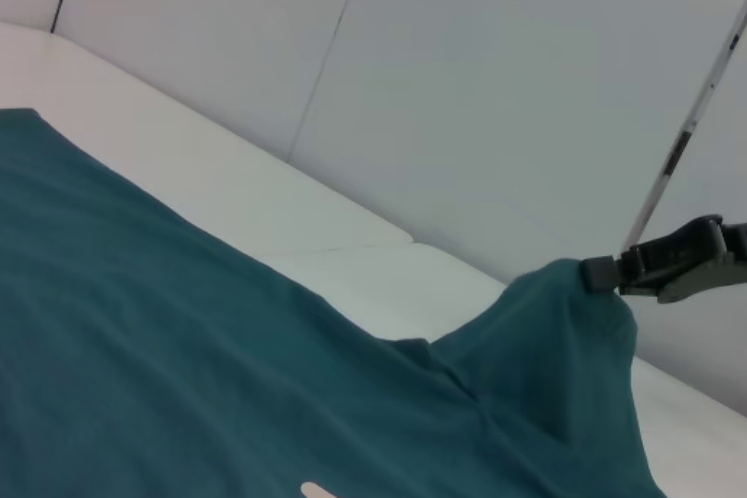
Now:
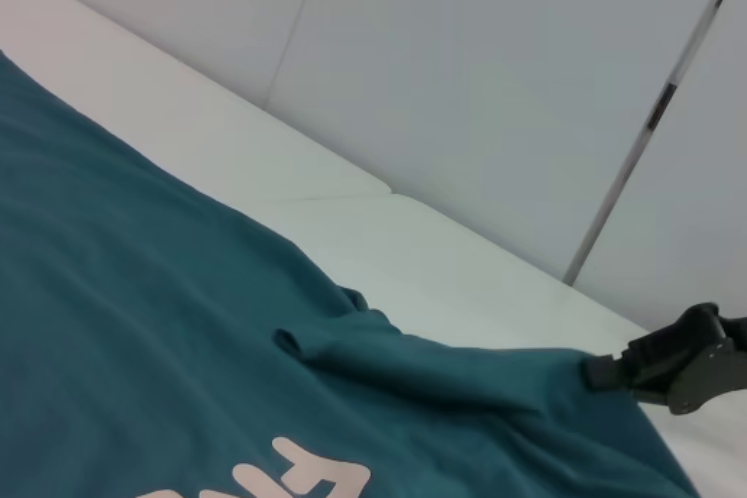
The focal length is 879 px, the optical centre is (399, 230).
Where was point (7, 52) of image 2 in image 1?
[44, 115]
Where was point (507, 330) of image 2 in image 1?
hidden
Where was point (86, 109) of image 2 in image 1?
[118, 166]
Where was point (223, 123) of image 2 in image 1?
[249, 177]
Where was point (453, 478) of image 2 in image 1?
out of view
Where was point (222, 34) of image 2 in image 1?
[246, 90]
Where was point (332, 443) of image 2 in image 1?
[358, 488]
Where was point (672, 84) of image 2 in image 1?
[686, 132]
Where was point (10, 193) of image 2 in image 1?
[48, 249]
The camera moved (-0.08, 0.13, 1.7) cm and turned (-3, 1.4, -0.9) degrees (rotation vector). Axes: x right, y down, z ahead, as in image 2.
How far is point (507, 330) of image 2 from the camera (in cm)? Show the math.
In image 1: hidden, so can't triangulate
Estimated depth ≈ 63.7 cm
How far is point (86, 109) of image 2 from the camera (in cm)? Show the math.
In image 1: (118, 166)
Lens distortion: small
Without the rotation = (118, 166) rotated by (3, -1.4, 0.9) degrees = (94, 114)
Shift in x = 94 - 86 = 8 px, too small to triangulate
Estimated depth ≈ 70.1 cm
